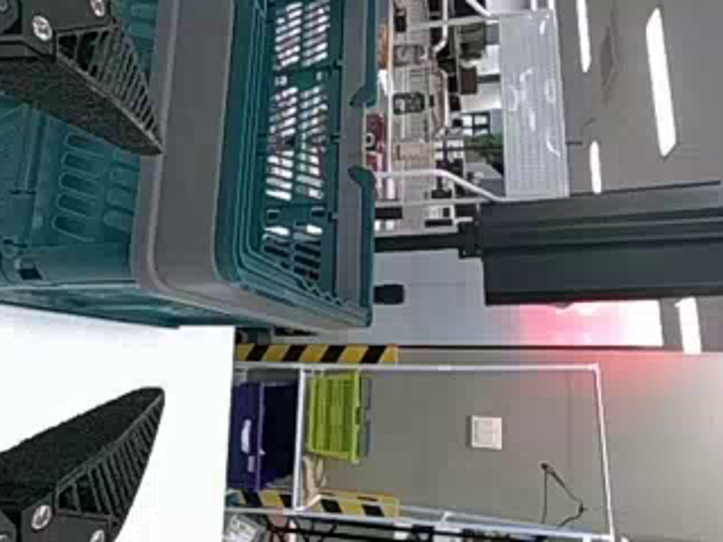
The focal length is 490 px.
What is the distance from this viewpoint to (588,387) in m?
1.99

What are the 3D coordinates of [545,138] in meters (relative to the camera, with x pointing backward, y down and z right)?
(-1.617, -0.435, 0.605)

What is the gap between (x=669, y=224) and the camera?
4.368 ft

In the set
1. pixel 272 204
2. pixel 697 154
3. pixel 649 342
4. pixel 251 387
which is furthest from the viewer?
pixel 697 154

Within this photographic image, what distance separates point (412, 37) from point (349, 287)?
65.61 inches

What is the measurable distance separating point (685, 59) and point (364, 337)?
3.35 metres

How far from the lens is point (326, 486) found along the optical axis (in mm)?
2182

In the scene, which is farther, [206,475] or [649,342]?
[649,342]

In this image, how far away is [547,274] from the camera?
57.81 inches

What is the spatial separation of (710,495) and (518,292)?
1160 mm

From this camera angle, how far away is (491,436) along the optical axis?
2042 millimetres

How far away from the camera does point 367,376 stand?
219.1cm

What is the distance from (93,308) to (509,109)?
1.56m

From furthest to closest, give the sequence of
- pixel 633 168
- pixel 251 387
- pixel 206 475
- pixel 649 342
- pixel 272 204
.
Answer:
pixel 633 168
pixel 649 342
pixel 251 387
pixel 206 475
pixel 272 204

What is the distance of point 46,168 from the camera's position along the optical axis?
0.28 meters

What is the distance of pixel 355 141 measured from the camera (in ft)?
1.84

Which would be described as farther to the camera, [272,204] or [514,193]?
[514,193]

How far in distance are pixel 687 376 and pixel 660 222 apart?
0.91 meters

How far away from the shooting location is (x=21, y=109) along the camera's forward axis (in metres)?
0.30

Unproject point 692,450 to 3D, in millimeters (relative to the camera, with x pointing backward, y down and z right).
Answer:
(-1860, 681, 1252)

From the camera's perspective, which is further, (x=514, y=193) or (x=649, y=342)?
(x=649, y=342)

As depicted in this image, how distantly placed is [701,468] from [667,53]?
3414 millimetres

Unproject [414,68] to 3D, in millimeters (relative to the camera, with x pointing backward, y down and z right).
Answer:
(-1580, -653, 170)
